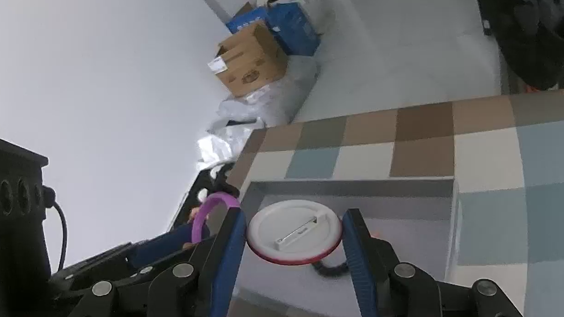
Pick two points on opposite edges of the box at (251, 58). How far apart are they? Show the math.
Actual size ≈ 28.9 cm
Opposite edges: (220, 80), (276, 42)
Size in pixels = √((276 - 220)² + (80 - 42)²) = 68 px
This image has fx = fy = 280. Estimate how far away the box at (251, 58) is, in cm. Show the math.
Distance from the camera = focal length · actual size / size in pixels = 280 · 28.9 / 68 = 119.0 cm
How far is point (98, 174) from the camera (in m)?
0.82
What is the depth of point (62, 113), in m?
0.71
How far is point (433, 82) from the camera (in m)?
0.86
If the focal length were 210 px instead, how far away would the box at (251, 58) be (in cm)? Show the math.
Distance from the camera = focal length · actual size / size in pixels = 210 · 28.9 / 68 = 89.2 cm
